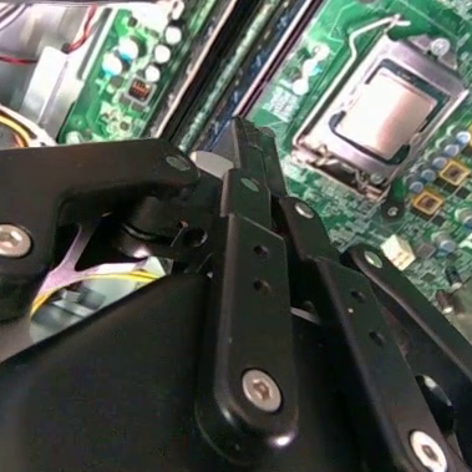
Verify: width of the square silver processor at (376, 118) > 100 mm?
Answer:
Nope.
